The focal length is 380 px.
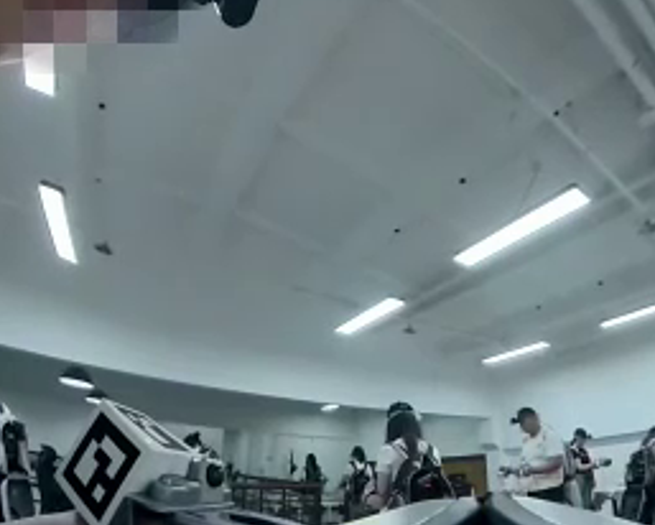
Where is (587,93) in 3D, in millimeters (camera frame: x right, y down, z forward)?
(1775, -1330, 2292)

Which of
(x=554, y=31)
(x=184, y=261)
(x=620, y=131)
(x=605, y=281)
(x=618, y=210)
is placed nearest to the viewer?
(x=554, y=31)

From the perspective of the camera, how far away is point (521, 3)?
6.730ft

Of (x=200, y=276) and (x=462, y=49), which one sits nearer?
(x=462, y=49)

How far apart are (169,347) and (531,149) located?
4779 mm

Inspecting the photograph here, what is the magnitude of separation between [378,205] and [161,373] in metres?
3.42

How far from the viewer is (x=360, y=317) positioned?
4.43 metres

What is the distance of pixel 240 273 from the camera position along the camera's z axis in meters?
5.61

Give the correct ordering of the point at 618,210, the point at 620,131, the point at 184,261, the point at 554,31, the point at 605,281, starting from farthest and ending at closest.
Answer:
the point at 184,261 > the point at 605,281 > the point at 618,210 > the point at 620,131 > the point at 554,31

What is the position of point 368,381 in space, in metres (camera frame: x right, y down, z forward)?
(0.555, 1.790, 5.756)

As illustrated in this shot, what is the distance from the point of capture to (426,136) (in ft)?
10.39

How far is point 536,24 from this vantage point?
2.12 metres

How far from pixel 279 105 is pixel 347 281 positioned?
2.80 meters

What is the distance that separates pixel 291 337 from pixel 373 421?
180.3cm

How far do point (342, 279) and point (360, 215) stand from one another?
139.2 centimetres

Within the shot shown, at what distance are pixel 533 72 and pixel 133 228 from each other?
179.88 inches

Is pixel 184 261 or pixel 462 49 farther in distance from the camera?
pixel 184 261

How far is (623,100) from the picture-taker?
2220mm

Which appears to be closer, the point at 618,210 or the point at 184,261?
the point at 618,210

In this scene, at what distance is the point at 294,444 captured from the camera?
18.544 feet

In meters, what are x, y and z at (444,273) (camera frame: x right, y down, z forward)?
(1.508, 0.136, 4.930)

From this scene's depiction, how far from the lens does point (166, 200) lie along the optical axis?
444.2cm

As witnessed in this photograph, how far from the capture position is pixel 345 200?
13.305 feet
